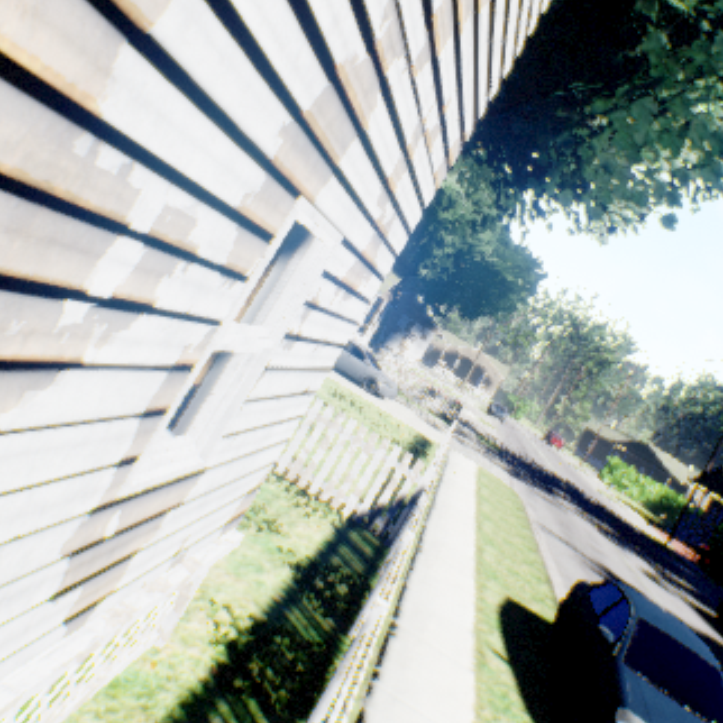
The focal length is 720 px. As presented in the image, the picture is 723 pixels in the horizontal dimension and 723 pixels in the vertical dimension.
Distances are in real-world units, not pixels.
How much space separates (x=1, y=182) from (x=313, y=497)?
1139cm

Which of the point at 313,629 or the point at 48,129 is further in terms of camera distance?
the point at 313,629

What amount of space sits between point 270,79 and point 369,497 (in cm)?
1068

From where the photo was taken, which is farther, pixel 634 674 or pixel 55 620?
pixel 634 674

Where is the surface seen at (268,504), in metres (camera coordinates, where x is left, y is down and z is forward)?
(1.30, 2.05, 11.36)

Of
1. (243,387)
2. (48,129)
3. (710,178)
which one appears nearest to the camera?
(48,129)

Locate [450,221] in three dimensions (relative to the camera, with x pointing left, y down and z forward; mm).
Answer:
(-7025, -10969, 53860)

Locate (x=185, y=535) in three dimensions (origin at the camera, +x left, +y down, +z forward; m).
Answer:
(1.11, 1.10, 5.08)

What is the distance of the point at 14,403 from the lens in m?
2.27

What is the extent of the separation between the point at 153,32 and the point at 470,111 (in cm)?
438

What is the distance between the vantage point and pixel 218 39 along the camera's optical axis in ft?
6.71

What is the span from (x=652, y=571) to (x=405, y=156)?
27.7 metres

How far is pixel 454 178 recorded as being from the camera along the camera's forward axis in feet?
179

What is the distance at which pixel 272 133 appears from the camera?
272cm

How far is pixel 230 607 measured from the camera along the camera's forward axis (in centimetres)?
770

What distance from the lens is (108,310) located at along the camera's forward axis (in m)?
2.43

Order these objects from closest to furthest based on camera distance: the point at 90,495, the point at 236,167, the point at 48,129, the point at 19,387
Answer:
1. the point at 48,129
2. the point at 19,387
3. the point at 236,167
4. the point at 90,495

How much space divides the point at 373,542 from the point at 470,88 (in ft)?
28.6

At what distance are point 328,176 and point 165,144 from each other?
1.51m

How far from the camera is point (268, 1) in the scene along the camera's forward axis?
7.04 feet

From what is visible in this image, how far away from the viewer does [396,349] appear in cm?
6934

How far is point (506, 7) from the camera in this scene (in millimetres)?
4858

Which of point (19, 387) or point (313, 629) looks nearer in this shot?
point (19, 387)
